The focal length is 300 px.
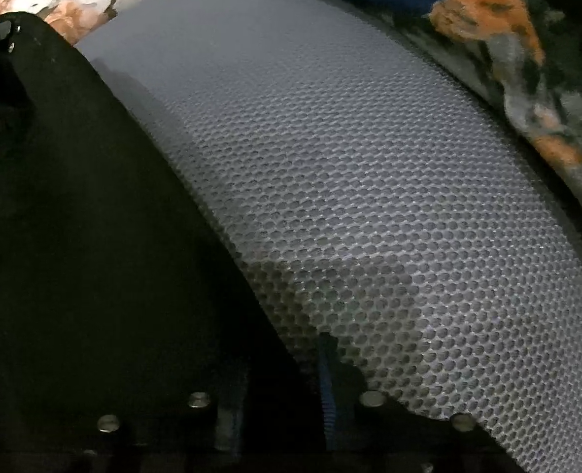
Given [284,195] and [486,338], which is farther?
[284,195]

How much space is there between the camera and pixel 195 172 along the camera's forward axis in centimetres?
16.7

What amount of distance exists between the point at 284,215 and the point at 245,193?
0.082 feet

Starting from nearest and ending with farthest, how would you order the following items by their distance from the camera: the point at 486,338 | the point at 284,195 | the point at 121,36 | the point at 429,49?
the point at 486,338 < the point at 284,195 < the point at 429,49 < the point at 121,36

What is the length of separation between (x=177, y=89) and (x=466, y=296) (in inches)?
9.11

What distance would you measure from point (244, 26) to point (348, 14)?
0.304 ft

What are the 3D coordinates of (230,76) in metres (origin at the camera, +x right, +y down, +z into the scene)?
(-0.043, -0.117, 0.197)

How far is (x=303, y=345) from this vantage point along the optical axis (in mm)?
124

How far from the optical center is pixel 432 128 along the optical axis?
0.16 metres

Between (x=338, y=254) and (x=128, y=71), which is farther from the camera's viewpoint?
(x=128, y=71)

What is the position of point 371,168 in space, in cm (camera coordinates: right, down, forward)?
(4.2, -3.6, 15.2)

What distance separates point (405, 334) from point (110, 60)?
1.223 ft

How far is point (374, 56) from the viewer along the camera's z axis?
188mm

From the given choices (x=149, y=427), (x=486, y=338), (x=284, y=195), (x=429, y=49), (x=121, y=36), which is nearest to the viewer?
(x=149, y=427)

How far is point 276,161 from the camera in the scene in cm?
16.1

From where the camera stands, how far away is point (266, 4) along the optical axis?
241 mm

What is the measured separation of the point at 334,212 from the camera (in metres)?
0.15

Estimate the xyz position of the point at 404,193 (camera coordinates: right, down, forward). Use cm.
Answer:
(5.6, -2.2, 14.4)

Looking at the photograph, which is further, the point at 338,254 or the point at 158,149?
the point at 158,149

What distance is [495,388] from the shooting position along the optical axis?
10.2 centimetres

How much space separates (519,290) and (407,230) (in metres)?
0.07

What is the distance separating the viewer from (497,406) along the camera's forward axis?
0.10m

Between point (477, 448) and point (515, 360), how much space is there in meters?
0.08
